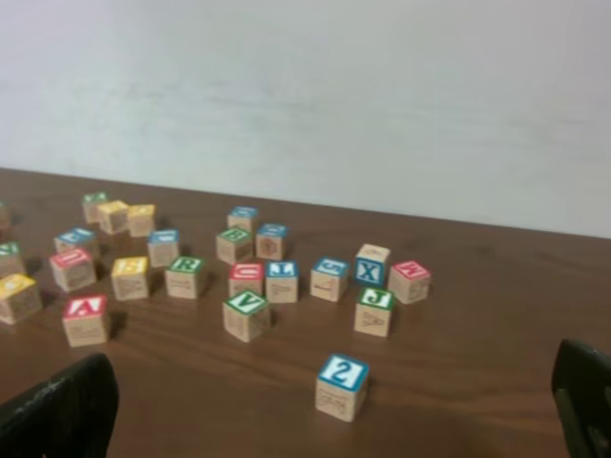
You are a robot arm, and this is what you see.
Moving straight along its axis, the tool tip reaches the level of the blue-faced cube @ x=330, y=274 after 29.5 centimeters.
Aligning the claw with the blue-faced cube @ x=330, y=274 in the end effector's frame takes 0.4 centimeters to the right and 14.3 centimeters down.
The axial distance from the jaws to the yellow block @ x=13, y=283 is 25.7 centimeters.
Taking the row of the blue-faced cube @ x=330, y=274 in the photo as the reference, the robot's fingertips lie below it.
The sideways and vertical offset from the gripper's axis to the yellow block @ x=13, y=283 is 28.2 centimeters to the left and 13.3 centimeters down.
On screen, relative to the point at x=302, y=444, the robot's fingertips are higher.
